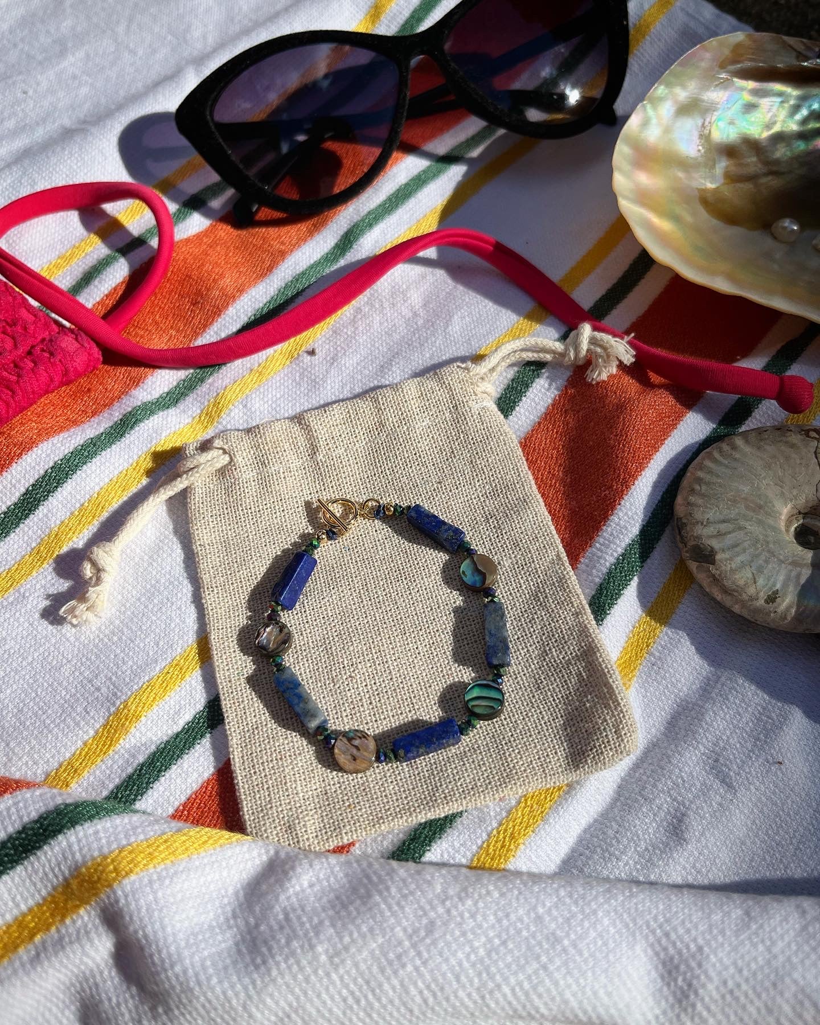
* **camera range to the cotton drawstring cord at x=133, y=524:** 33.2 centimeters
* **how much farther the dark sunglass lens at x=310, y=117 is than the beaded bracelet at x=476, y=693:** 9.3 centimeters
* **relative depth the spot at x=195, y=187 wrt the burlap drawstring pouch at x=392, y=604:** 7.9 centimeters
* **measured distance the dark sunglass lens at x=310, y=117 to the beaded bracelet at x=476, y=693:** 21.1 centimeters
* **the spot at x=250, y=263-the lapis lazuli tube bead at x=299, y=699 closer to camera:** the lapis lazuli tube bead at x=299, y=699
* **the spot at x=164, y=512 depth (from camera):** 34.4 centimeters
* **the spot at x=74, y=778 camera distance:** 30.8 centimeters
